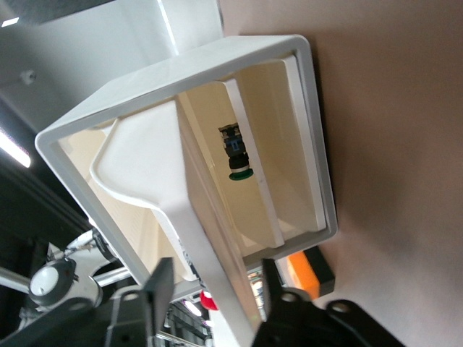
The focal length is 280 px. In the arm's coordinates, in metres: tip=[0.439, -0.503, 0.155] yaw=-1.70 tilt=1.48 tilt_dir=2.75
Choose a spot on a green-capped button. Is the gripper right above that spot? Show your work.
Green-capped button: at (237, 153)
Spot straight below the gripper: (230, 276)
Offset right in the picture: about -0.125 m (as if seen from straight overhead; perspective puts the point's pixel right of the landing spot)
Offset up in the picture: about -0.211 m (as if seen from straight overhead; perspective puts the point's pixel above the landing spot)
Picture right, in the arm's axes = (cos(yaw), sin(yaw)) = (cos(-1.70), sin(-1.70)) = (-0.129, -0.992)
Picture up, in the arm's axes = (-sin(yaw), cos(yaw)) = (0.992, -0.129)
Move = offset right * picture right + offset up * picture up = -0.125 * (-0.129, -0.992) + (-0.211) * (0.992, -0.129) = (-0.193, 0.151) m
Goal = tip + move = (0.439, -0.503) + (-0.193, 0.151) = (0.246, -0.352) m
Distance to move = sqrt((-0.193)^2 + 0.151^2) = 0.245 m
Lined up (within 0.02 m)? 0.245 >= 0.02, so no
